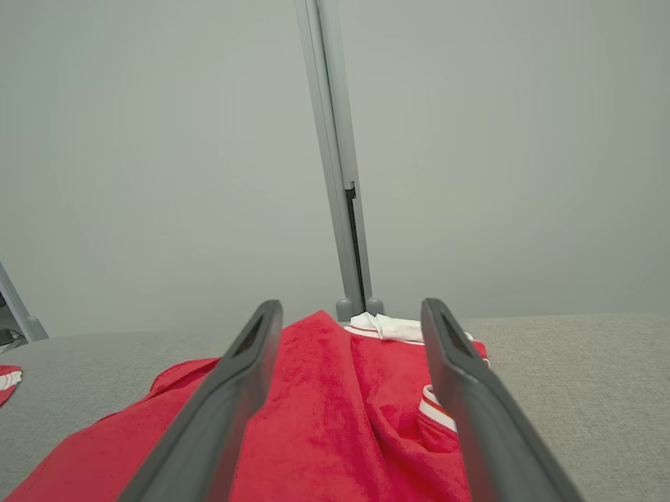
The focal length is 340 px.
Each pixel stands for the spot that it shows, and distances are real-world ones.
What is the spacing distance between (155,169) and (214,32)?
0.305m

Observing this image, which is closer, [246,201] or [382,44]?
[382,44]

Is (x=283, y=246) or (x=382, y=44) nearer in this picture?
(x=382, y=44)

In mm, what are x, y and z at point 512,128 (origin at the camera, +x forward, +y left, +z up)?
(612, -312, 215)

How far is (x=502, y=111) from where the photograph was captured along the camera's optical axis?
60.7 cm

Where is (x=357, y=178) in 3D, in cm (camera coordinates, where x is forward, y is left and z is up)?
(69.7, -4.5, 14.3)

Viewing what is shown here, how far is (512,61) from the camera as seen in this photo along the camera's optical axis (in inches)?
22.85

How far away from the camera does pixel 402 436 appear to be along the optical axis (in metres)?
0.236

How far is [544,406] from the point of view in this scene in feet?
0.853

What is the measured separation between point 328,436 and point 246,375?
8.24 inches

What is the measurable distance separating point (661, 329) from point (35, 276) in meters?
1.341

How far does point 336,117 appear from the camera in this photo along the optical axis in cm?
67.2

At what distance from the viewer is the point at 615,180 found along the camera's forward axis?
604 millimetres

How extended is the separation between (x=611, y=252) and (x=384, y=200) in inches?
17.81

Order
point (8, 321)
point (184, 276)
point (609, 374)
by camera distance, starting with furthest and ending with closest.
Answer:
point (8, 321) > point (184, 276) > point (609, 374)

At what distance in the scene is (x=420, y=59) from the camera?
607 mm

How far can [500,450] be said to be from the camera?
58 mm
